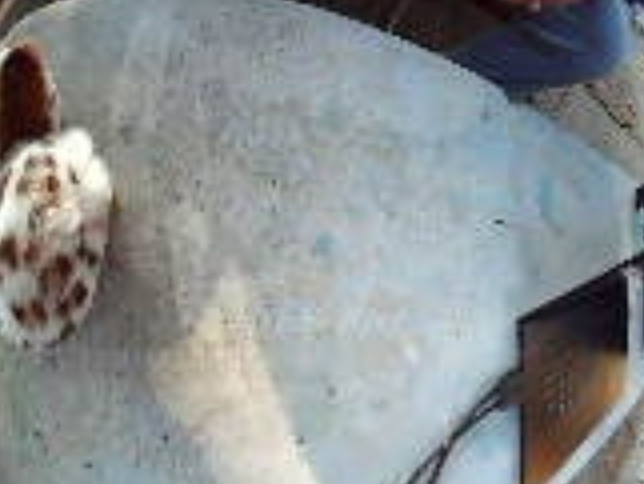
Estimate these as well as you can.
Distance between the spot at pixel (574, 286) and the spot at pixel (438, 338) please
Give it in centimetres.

24.2

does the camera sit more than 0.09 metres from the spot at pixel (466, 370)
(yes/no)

Yes

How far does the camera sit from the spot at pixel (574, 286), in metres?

0.292

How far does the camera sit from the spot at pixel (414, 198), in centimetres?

23.3

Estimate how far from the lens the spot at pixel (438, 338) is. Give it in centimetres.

22.2

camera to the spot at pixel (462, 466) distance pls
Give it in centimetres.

21.6

